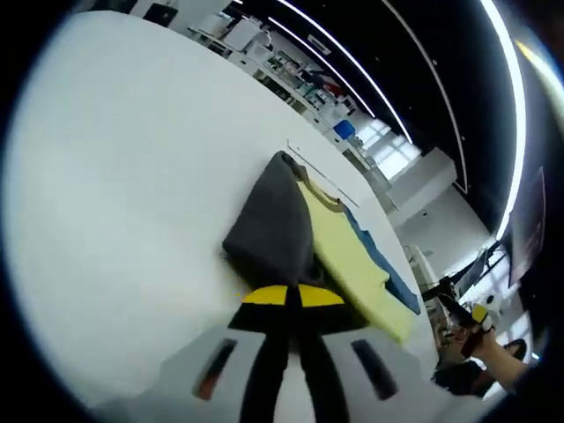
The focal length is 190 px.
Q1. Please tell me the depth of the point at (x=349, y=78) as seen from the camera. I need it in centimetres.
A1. 519.2

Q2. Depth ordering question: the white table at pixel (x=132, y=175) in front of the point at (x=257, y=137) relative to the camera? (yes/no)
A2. yes

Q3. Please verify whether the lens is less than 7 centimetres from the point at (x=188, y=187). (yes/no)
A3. no

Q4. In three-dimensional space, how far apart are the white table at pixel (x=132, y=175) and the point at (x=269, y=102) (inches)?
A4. 24.0

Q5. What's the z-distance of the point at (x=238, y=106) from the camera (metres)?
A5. 0.363

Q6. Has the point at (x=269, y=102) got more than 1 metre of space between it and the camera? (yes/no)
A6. no

